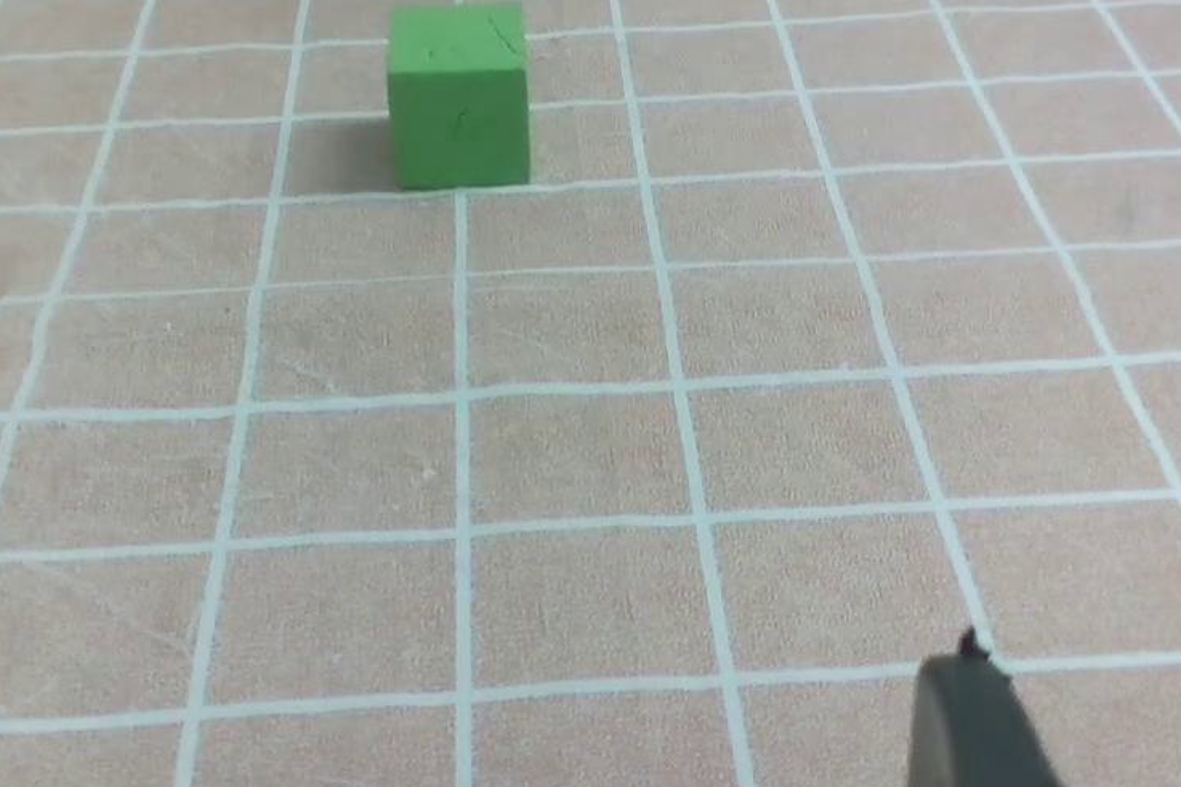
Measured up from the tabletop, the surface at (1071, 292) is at 0.0 inches.
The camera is 8.7 inches above the tabletop.
